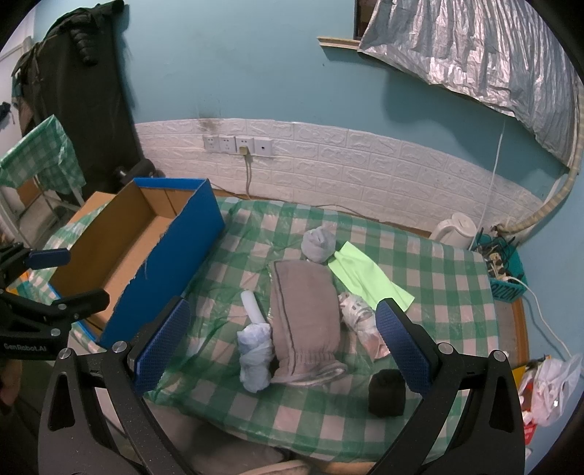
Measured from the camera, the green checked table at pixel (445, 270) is 36.6cm away.
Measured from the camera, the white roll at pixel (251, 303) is 33.4cm away.
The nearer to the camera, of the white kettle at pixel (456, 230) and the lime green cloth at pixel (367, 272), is the lime green cloth.
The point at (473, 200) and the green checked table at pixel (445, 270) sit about 58.9cm from each other.
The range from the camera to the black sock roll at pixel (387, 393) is 21.0cm.
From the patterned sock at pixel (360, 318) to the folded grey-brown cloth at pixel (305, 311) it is 7.9cm.
